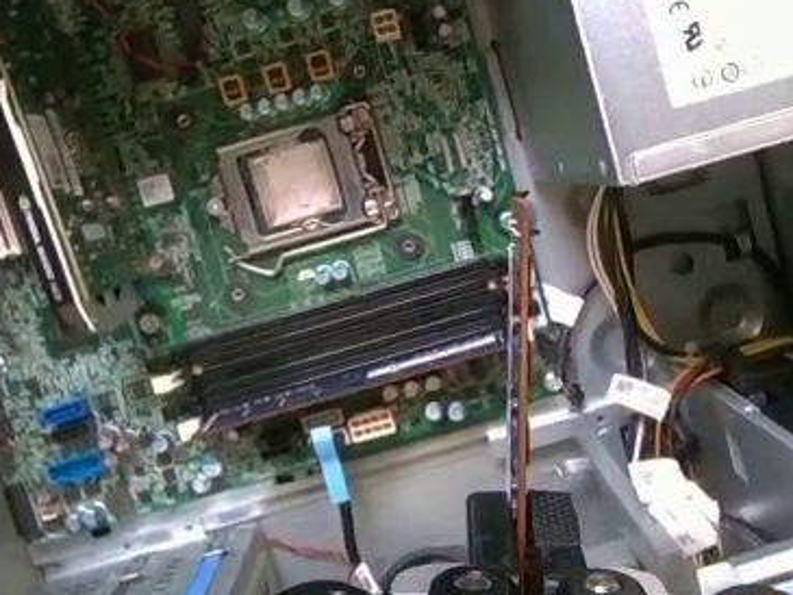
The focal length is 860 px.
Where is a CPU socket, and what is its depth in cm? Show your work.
Pixel: (305, 185)
Opposite edges: (227, 204), (383, 162)
Size in pixels = sqrt((383 - 227)^2 + (204 - 162)^2) = 162 px
True size ≈ 6.6 cm
Distance from the camera = focal length * true size / size in pixels = 860 * 6.6 / 162 = 35.0 cm
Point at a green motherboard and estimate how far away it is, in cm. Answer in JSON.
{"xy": [253, 100], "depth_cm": 35.3}
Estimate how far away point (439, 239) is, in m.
0.364
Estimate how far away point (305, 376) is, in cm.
35.3
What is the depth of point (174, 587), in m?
0.335
